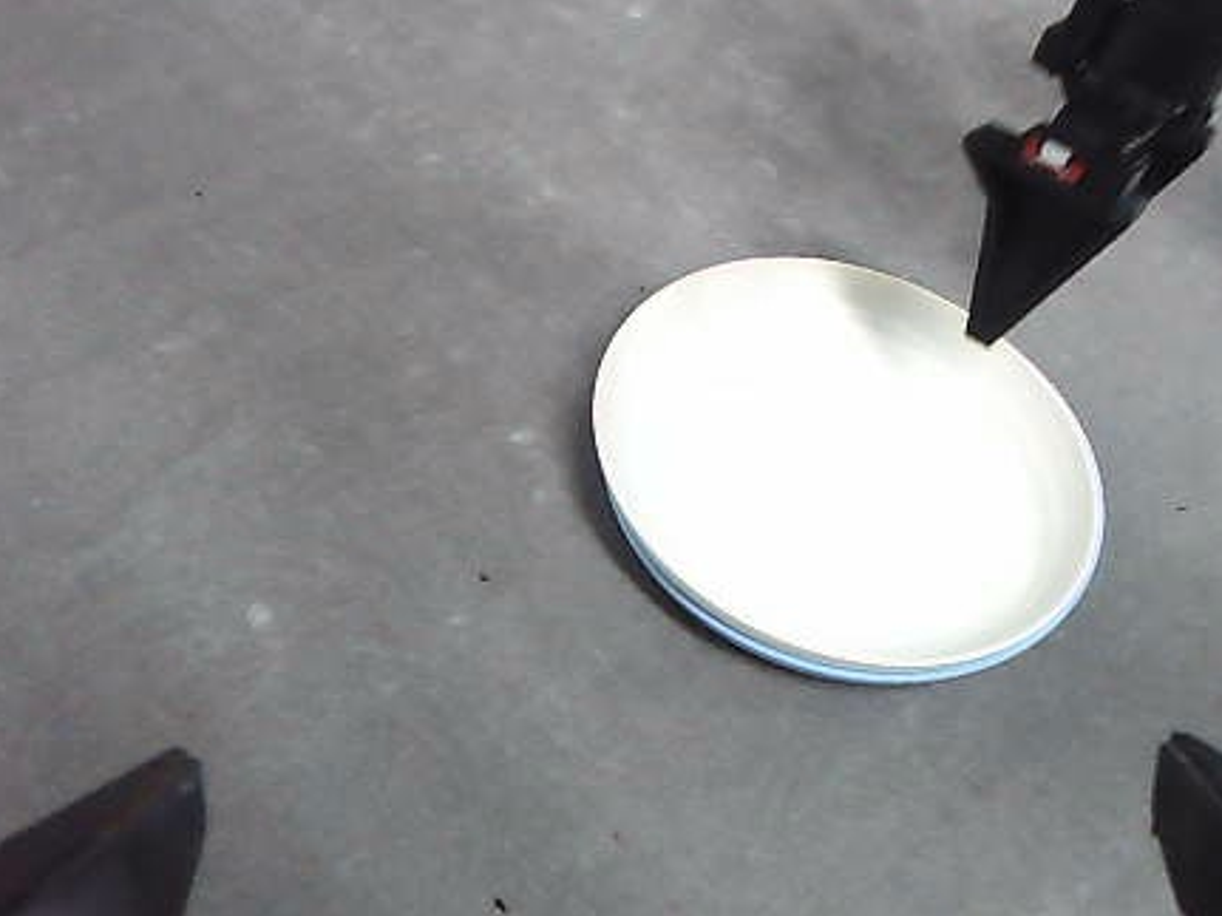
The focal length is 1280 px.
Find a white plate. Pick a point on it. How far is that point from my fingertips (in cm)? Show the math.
Where the fingertips would meet: pixel (695, 778), depth: about 12.3 cm
White plate: pixel (863, 489), depth: about 51.8 cm
Forward = object depth - fingertip depth = 51.8 - 12.3 = 39.5 cm
Right of the fingertips: about 7.1 cm
Down from the fingertips: about -2.2 cm
Total distance = sqrt(forward^2 + right^2 + down^2) = sqrt(39.5^2 + 7.1^2 + (-2.2)^2) = 40.2 cm
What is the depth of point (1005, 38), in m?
0.742
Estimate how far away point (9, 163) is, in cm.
57.8
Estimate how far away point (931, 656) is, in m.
0.469
